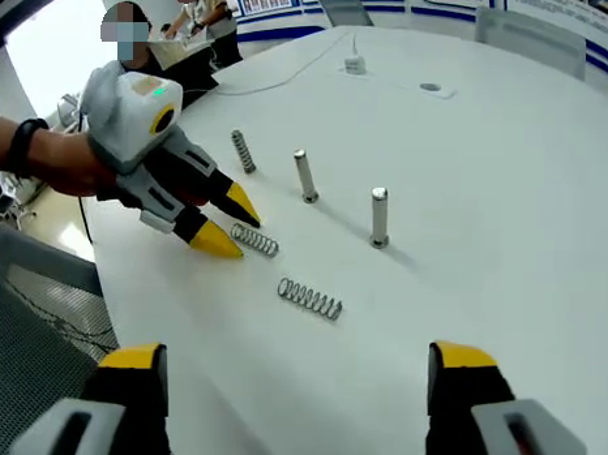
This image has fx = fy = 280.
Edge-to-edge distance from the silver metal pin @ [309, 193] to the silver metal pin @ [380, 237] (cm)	7.6
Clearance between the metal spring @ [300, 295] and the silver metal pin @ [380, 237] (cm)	6.1
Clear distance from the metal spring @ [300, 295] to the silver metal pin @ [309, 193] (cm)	9.4
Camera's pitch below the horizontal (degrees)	48
